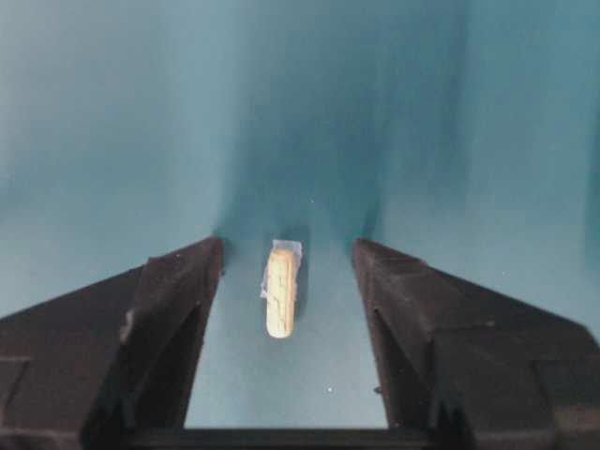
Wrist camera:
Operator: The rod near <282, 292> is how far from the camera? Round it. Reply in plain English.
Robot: From the viewpoint of this photo, the rod near <282, 292> is 18 centimetres away.
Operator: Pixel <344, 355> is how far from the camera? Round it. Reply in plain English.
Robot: From the viewpoint of this photo, pixel <344, 355> is 20 centimetres away.
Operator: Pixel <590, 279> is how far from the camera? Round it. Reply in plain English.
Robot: From the viewpoint of this photo, pixel <590, 279> is 19 centimetres away.
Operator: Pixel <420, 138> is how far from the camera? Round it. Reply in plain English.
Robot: From the viewpoint of this photo, pixel <420, 138> is 18 centimetres away.
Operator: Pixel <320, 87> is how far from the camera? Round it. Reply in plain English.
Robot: From the viewpoint of this photo, pixel <320, 87> is 17 centimetres away.
